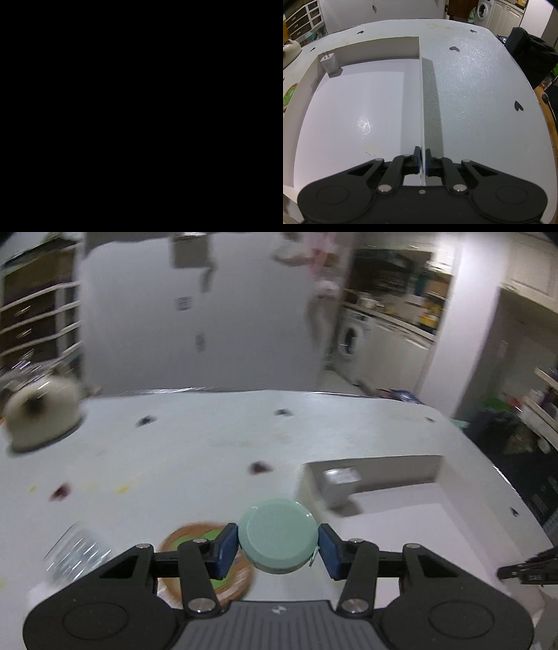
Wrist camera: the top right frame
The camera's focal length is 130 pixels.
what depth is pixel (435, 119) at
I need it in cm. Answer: The camera is 19.4 cm from pixel (435, 119).
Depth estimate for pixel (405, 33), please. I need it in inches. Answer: Its depth is about 12.9 in.
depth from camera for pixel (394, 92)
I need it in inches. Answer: Approximately 8.4 in.
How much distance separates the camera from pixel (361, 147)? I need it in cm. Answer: Somewhere near 16.8 cm.
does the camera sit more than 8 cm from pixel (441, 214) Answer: No
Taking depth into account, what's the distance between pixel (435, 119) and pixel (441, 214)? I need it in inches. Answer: Somewhere around 6.3 in.
